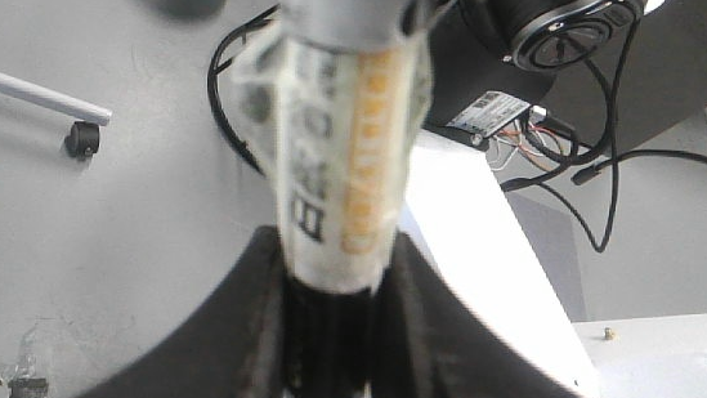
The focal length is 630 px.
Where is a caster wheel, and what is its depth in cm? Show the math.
Position in the image: (83, 139)
Endpoints: (79, 157), (84, 121)
Span in the image = sqrt((84 - 79)^2 + (157 - 121)^2) = 36 px
Actual span: about 6.6 cm
Distance from the camera = focal length * actual span / span in the image = 630 * 6.6 / 36 = 115.5 cm
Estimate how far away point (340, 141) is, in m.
0.080
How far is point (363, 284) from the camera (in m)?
0.097
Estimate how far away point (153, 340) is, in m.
1.043
